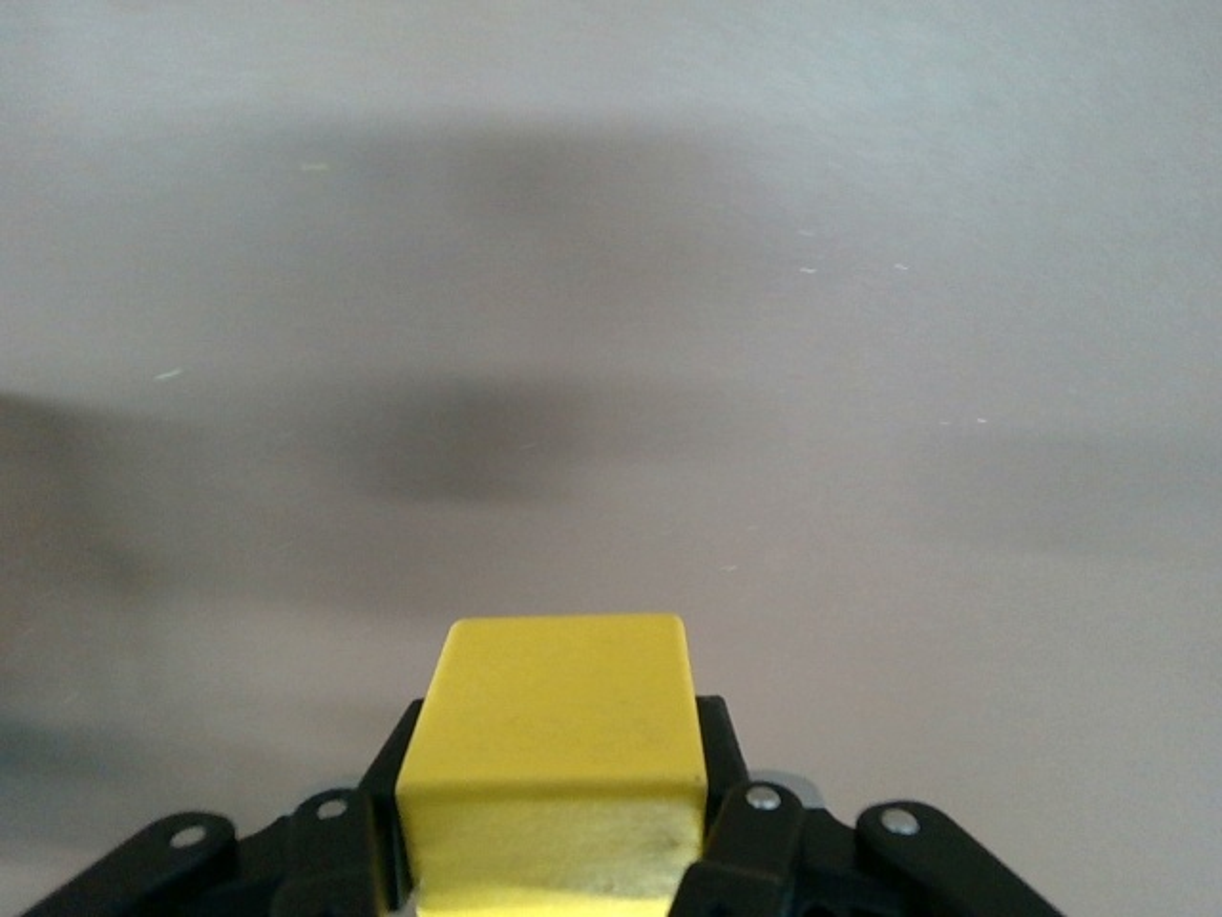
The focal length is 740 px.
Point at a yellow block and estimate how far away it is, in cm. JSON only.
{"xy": [554, 784], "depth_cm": 11.1}
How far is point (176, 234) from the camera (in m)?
0.344
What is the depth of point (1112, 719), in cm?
38.6
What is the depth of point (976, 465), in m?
0.340
